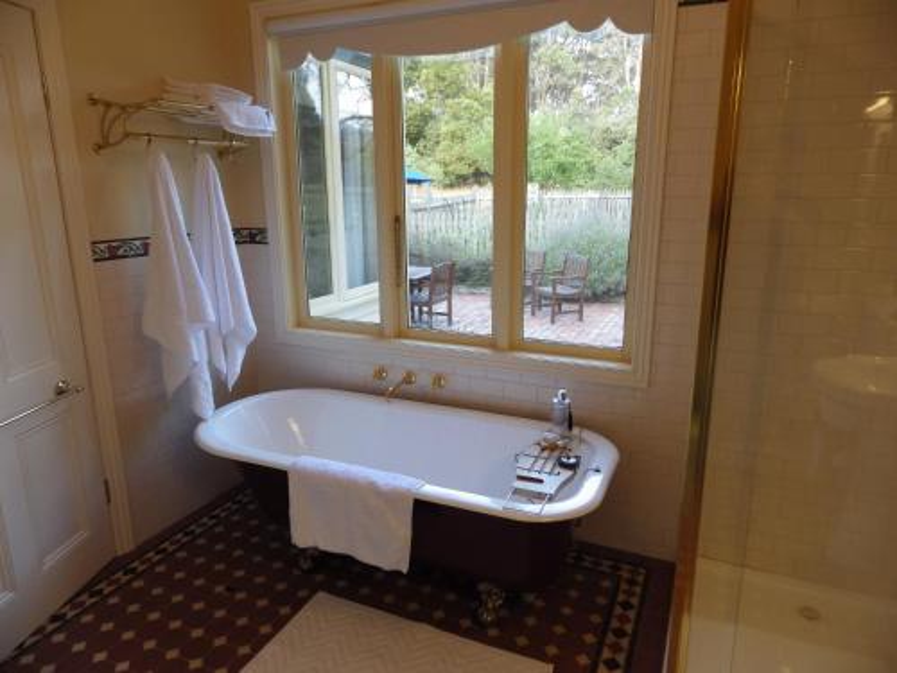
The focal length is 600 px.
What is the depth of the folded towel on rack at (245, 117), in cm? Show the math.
Endpoints: (218, 117), (275, 122)
Real size ≈ 25.1 cm
Size in the image = √((275 - 218)² + (122 - 117)²) = 57 px
Distance = focal length · real size / size in the image = 600 · 25.1 / 57 = 264.2 cm
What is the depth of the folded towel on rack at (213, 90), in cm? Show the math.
Endpoints: (163, 90), (252, 96)
Real size ≈ 37.7 cm
Size in the image = √((252 - 163)² + (96 - 90)²) = 89 px
Distance = focal length · real size / size in the image = 600 · 37.7 / 89 = 254.2 cm
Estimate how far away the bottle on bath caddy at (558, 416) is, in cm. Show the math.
Endpoints: (566, 389), (548, 449)
Real size ≈ 26.7 cm
Size in the image = √((566 - 548)² + (449 - 389)²) = 63 px
Distance = focal length · real size / size in the image = 600 · 26.7 / 63 = 254.3 cm
